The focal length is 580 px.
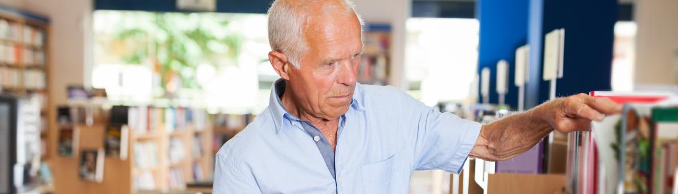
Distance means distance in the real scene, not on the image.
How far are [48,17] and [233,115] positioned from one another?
3593 mm

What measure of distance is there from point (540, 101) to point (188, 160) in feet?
15.4

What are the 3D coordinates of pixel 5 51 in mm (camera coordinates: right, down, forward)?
(-4424, -601, 7676)

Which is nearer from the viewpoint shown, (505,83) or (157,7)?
(505,83)

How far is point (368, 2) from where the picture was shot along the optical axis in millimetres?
8648

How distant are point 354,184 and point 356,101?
0.76 feet

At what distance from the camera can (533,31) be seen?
9.78 feet

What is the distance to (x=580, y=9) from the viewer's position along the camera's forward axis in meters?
2.64

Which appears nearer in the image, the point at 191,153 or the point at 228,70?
the point at 191,153

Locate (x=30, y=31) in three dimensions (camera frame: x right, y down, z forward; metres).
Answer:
(-4.44, -0.94, 8.32)

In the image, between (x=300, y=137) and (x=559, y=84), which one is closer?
(x=300, y=137)

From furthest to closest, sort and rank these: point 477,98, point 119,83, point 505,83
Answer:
point 119,83 > point 477,98 > point 505,83

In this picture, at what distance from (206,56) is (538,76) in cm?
696

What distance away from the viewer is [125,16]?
29.4 ft

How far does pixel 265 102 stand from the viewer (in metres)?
8.91

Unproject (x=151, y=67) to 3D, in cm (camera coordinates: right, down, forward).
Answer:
(-293, -47, 905)

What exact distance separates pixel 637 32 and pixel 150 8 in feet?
23.1

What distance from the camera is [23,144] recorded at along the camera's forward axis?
1.99m

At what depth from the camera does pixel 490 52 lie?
5219 mm

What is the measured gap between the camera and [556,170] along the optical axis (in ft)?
6.57

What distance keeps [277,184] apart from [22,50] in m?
7.93

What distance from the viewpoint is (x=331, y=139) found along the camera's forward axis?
162 centimetres

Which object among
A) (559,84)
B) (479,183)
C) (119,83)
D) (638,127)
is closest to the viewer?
(638,127)
